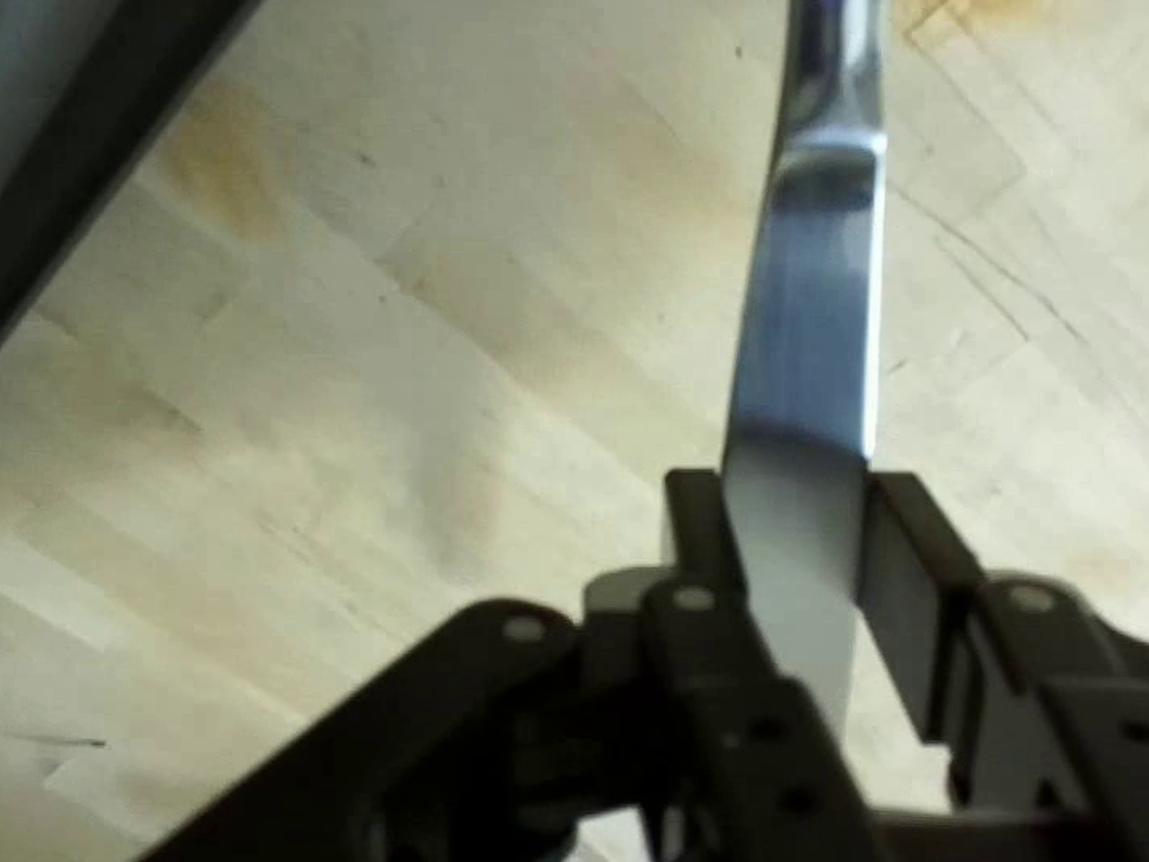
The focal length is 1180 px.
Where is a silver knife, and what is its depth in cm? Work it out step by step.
Position in the image: (818, 308)
Endpoints: (749, 281), (882, 292)
Size in the image = √((882 − 749)² + (292 − 281)²) = 133 px
True size ≈ 1.7 cm
Depth = focal length × true size ÷ size in the image = 1180 × 1.7 ÷ 133 = 15.1 cm
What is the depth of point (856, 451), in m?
0.160
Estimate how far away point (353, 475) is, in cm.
30.3
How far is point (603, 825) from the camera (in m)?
0.376
